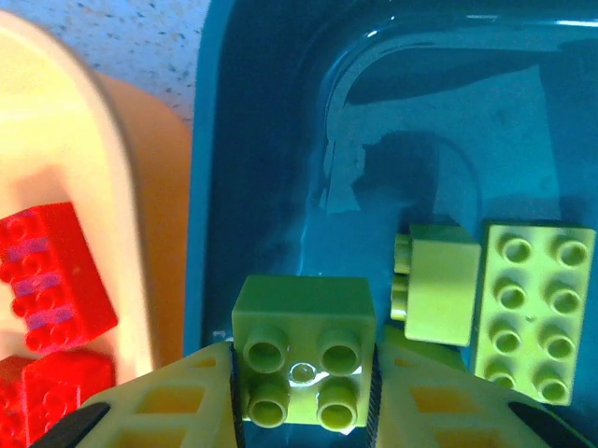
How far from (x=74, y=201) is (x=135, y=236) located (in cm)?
10.2

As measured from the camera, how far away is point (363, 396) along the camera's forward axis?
82mm

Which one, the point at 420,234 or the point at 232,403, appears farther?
the point at 420,234

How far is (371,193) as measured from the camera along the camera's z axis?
0.453ft

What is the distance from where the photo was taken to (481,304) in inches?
4.91

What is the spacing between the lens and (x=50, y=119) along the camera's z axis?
0.534 feet

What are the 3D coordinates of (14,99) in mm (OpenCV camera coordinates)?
(-127, -57, 161)

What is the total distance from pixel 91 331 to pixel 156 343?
84 mm

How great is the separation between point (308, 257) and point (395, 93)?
0.07 m

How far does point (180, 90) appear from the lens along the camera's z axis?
15.2 centimetres

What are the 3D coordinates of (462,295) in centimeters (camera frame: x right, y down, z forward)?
(4.7, 2.0, 10.7)

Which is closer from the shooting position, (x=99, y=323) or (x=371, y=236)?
(x=371, y=236)

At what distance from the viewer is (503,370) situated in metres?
0.13

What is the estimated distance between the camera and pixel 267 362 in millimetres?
82

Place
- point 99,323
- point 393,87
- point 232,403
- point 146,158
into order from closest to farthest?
1. point 232,403
2. point 146,158
3. point 393,87
4. point 99,323

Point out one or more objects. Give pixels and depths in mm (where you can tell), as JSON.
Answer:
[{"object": "teal bin", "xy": [271, 168]}, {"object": "green brick", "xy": [304, 322], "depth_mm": 81}]

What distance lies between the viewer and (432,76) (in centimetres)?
12.5

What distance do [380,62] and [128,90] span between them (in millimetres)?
87
